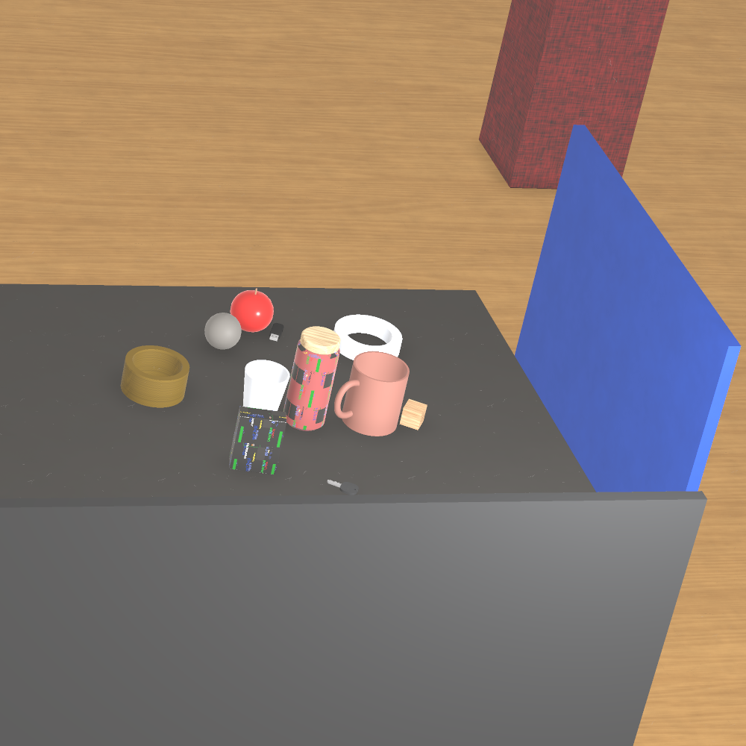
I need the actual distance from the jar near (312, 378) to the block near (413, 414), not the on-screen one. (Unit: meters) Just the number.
0.2
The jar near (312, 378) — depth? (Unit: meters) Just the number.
4.6
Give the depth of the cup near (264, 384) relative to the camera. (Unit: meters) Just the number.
4.6
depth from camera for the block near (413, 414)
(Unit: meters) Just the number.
4.7
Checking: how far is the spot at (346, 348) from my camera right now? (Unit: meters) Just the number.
4.9
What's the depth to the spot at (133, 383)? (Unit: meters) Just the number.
4.6
